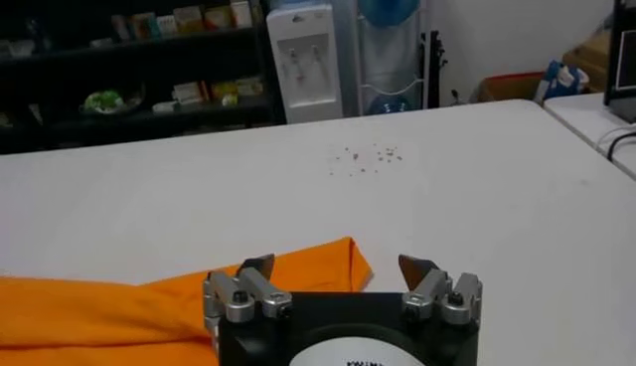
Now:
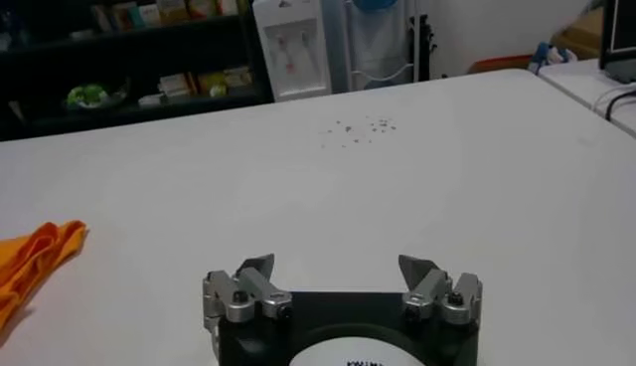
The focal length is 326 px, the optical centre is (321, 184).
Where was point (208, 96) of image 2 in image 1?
[220, 105]
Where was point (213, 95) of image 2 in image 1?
[224, 105]
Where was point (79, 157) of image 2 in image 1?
[97, 173]
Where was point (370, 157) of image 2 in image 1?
[375, 188]
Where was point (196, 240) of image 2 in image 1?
[206, 266]
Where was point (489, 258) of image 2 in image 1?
[485, 300]
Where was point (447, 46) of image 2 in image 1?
[458, 59]
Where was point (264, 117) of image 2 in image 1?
[275, 140]
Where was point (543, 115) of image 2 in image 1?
[546, 152]
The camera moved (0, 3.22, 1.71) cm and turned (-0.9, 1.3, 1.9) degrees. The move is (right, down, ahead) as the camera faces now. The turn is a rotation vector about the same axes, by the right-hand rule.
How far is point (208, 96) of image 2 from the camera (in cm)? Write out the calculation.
Match in image 1: (220, 105)
Lens distortion: small
With the camera's turn undone = (220, 105) rotated by (0.9, -1.3, -1.9) degrees = (209, 103)
Parallax in y = 103 - 96 = 7 px, too small to triangulate
Estimated depth ~ 175.9 cm
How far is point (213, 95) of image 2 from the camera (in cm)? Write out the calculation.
Match in image 1: (224, 105)
Lens distortion: small
With the camera's turn undone = (224, 105) rotated by (0.9, -1.3, -1.9) degrees = (213, 102)
Parallax in y = 102 - 95 = 7 px, too small to triangulate
Estimated depth ~ 174.0 cm
